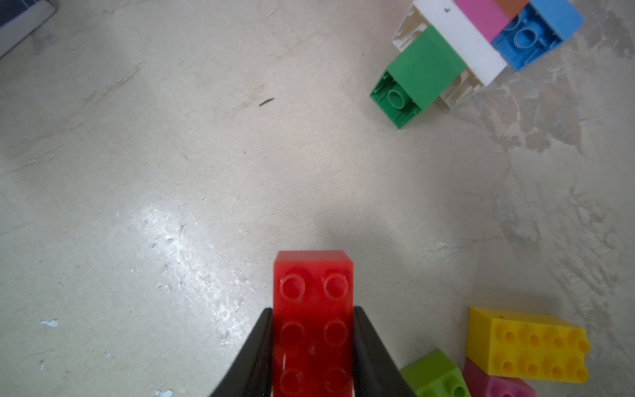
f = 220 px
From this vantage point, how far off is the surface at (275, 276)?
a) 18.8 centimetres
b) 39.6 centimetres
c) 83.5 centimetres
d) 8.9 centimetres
d) 8.9 centimetres
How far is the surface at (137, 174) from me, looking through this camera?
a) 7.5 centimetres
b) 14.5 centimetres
b) 14.5 centimetres
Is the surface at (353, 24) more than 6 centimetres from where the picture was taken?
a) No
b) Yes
b) Yes
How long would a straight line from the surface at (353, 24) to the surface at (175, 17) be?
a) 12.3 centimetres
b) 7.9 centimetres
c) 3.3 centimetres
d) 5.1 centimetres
a) 12.3 centimetres
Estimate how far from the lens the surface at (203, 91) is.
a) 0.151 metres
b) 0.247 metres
a) 0.151 metres
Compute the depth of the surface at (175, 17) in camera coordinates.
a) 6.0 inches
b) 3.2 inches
a) 6.0 inches
